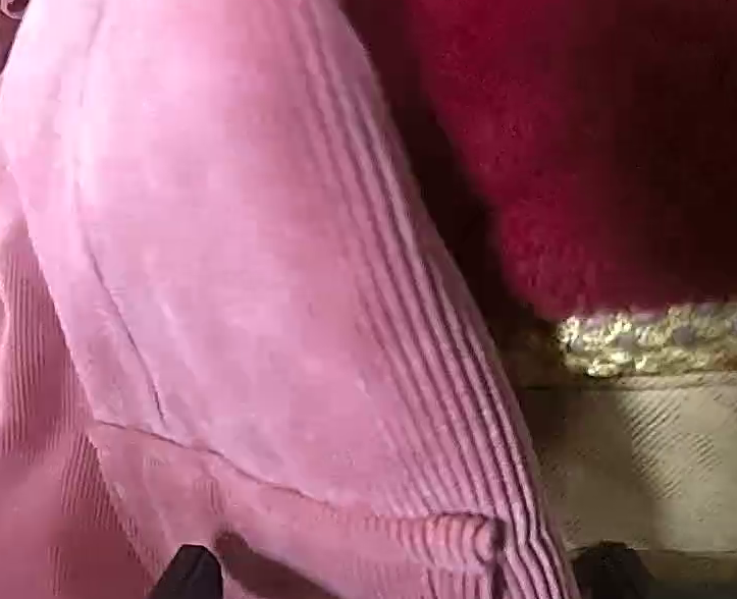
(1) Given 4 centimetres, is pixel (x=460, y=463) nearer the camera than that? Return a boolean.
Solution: False
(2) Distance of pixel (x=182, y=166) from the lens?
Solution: 8.6 centimetres
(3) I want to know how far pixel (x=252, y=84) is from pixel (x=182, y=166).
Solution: 1.9 centimetres
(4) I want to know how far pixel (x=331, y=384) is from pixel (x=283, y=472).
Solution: 2.2 centimetres
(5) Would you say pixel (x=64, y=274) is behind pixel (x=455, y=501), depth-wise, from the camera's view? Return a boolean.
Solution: True
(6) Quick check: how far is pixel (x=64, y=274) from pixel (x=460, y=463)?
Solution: 9.6 centimetres
